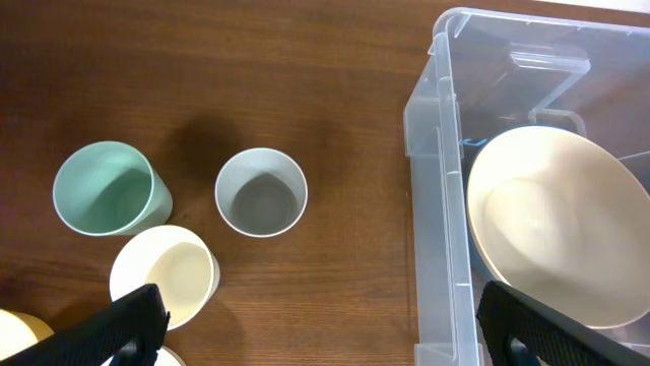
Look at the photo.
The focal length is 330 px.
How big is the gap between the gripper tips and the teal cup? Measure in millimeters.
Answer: 318 mm.
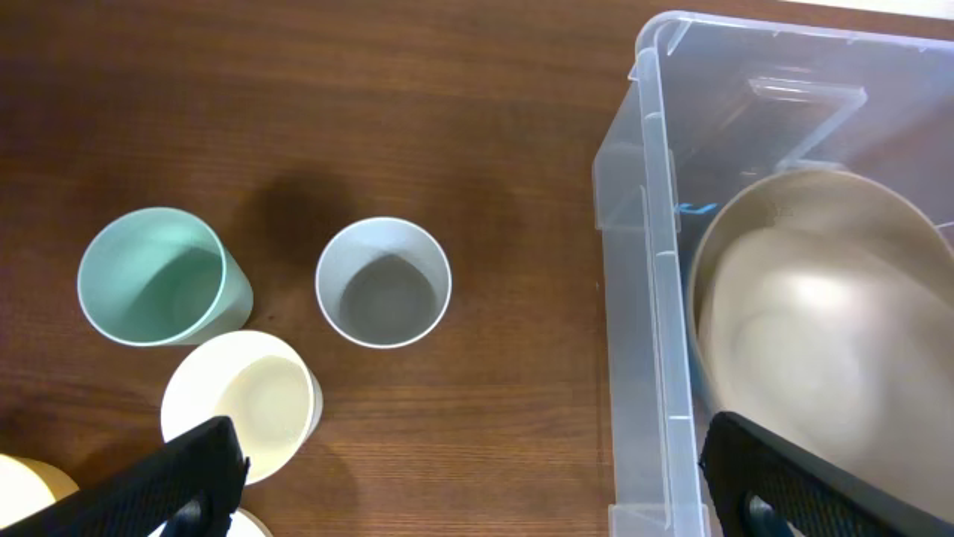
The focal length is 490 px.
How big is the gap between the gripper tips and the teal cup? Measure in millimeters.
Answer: 318 mm.
